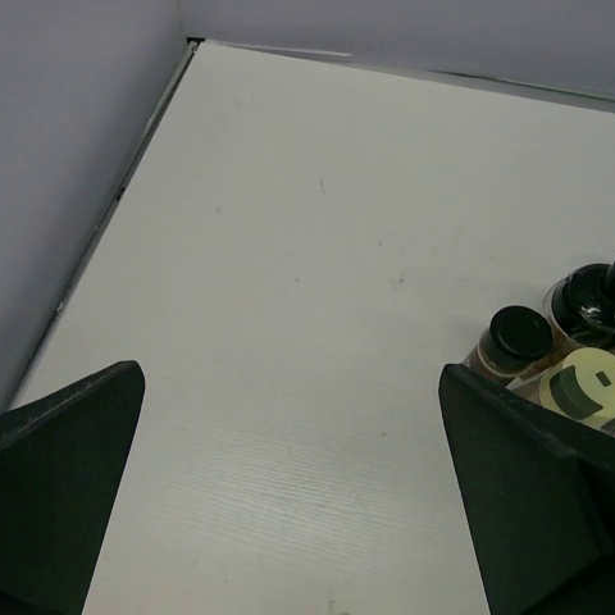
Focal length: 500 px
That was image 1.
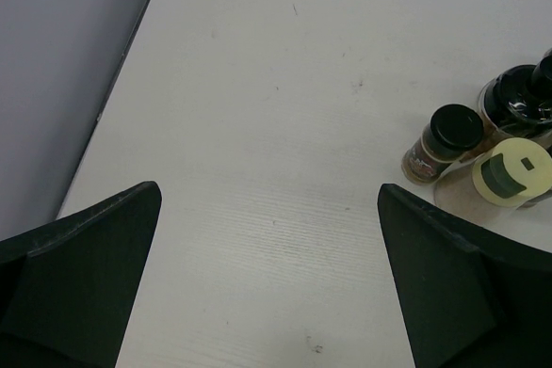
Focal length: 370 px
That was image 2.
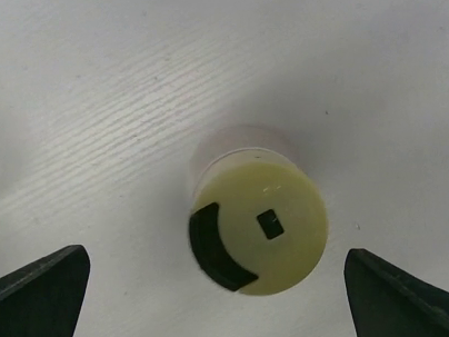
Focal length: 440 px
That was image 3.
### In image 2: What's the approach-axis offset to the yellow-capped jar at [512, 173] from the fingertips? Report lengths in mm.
~73 millimetres

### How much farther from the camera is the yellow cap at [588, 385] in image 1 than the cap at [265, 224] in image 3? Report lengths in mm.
168 millimetres

